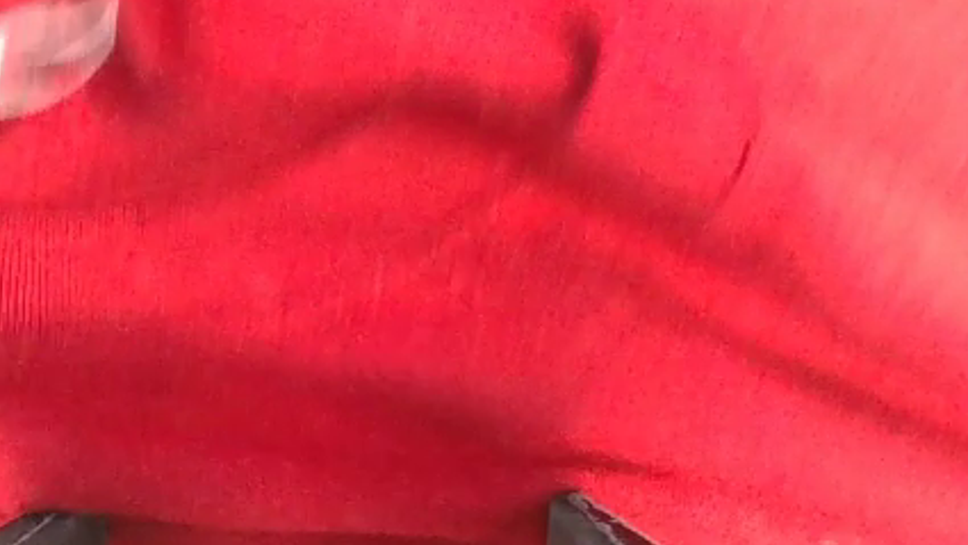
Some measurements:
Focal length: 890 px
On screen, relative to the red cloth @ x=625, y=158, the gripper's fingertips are lower.
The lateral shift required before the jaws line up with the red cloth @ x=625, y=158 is 43 millimeters to the right.
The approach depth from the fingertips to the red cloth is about 22 millimeters.
